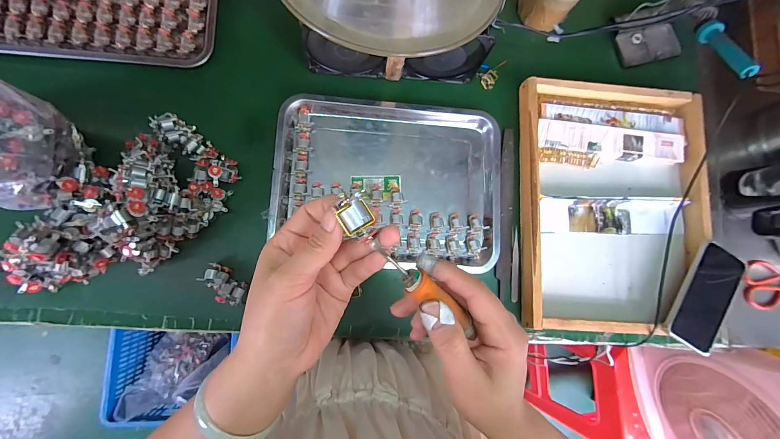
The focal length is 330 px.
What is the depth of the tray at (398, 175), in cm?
51.8
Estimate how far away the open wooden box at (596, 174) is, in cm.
53.3
